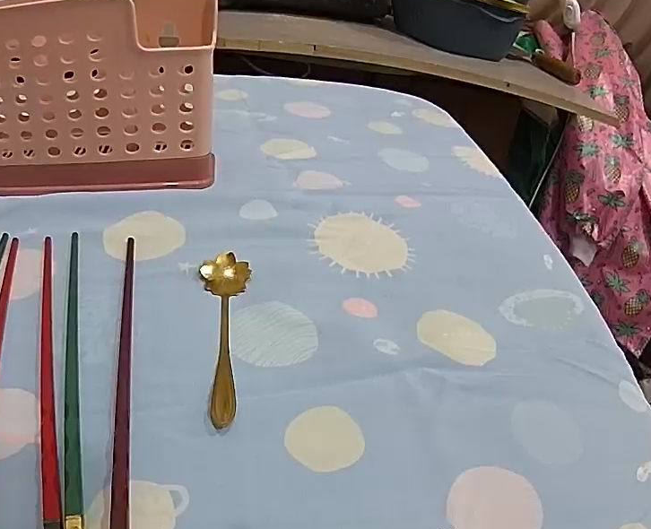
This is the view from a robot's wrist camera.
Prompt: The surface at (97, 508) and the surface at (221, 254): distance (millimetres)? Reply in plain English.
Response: Going straight from the surface at (97, 508) to the surface at (221, 254) covers 170 millimetres.

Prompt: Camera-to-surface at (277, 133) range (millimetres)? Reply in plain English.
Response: From where the picture was taken, the surface at (277, 133) is about 499 millimetres away.

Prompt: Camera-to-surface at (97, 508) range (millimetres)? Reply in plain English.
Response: The camera's distance to the surface at (97, 508) comes out to 188 millimetres.

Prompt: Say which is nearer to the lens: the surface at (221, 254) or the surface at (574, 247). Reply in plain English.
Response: Between the surface at (221, 254) and the surface at (574, 247), the one that comes first in depth is the surface at (221, 254).

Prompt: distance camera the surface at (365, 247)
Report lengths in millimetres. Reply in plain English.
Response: The camera sees the surface at (365, 247) at a depth of 364 millimetres.

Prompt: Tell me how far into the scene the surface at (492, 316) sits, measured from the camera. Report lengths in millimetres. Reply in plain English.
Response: The camera is separated from the surface at (492, 316) by 330 millimetres.

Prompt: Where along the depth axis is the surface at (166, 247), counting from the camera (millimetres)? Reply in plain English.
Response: The range from the camera to the surface at (166, 247) is 332 millimetres.

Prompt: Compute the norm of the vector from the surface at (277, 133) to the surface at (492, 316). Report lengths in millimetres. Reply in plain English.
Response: Straight-line distance, the surface at (277, 133) to the surface at (492, 316): 266 millimetres.

